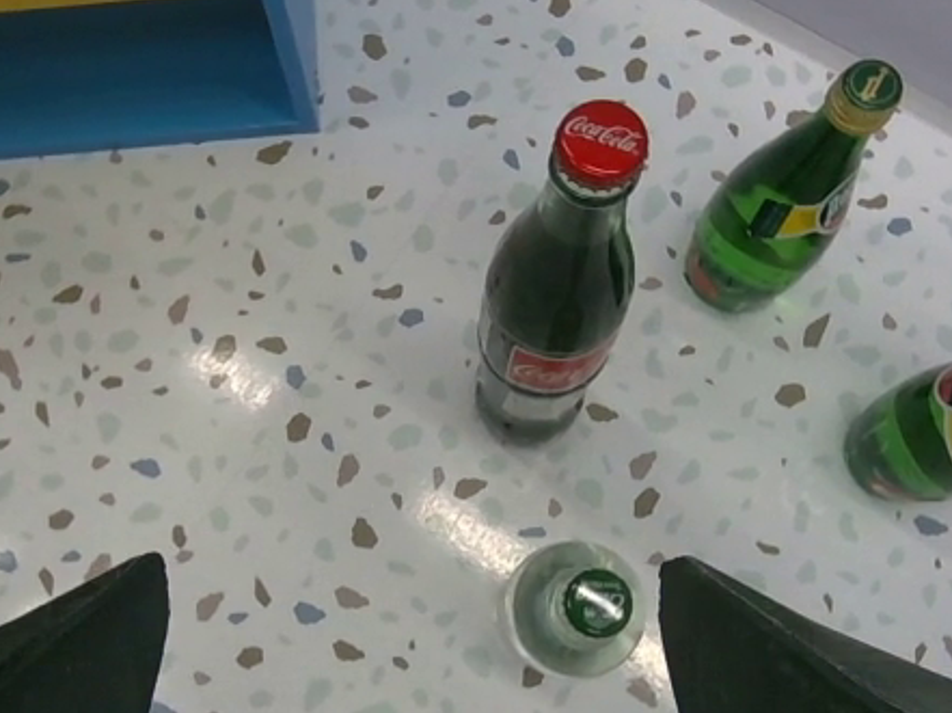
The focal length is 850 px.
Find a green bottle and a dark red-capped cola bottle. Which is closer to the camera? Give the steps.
Green bottle: pixel (773, 219), depth ≈ 42.4 cm
Dark red-capped cola bottle: pixel (562, 273), depth ≈ 30.4 cm
Compare the depths: 30.4 < 42.4
Closer to the camera: dark red-capped cola bottle
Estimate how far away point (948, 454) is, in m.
0.41
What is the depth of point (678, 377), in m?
0.52
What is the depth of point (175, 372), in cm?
53.6
